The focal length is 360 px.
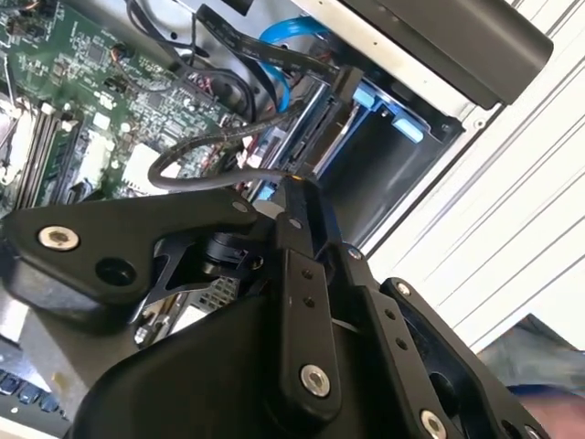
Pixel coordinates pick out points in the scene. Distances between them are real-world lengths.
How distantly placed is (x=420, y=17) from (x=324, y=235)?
3.88 inches

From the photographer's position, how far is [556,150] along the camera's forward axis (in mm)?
330

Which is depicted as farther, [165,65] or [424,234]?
[424,234]

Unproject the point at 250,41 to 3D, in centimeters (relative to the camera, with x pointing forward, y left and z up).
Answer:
(14.1, 1.6, 6.9)

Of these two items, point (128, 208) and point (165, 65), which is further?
point (165, 65)

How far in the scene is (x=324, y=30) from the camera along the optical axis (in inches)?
6.36

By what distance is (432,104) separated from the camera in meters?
0.164

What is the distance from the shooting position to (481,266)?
0.395m

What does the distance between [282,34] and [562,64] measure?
0.267 meters

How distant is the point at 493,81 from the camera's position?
6.17 inches

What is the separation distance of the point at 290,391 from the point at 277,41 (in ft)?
0.499

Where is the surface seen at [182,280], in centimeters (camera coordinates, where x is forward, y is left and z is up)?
(11.2, 3.4, -1.9)

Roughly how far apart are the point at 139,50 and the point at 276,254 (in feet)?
0.945

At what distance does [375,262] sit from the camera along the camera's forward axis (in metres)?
0.410

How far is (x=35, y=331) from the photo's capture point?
68 mm

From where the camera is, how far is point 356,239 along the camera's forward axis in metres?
0.220

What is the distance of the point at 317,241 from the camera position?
13.8 centimetres

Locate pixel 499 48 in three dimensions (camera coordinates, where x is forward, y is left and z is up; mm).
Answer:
(153, -89, 72)

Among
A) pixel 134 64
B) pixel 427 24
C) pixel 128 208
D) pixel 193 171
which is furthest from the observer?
pixel 193 171

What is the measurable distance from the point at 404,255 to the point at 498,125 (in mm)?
159

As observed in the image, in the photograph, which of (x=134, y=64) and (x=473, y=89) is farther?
(x=134, y=64)

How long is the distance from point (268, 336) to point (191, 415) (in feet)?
0.081

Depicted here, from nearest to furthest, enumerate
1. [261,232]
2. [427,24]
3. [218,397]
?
[218,397], [261,232], [427,24]
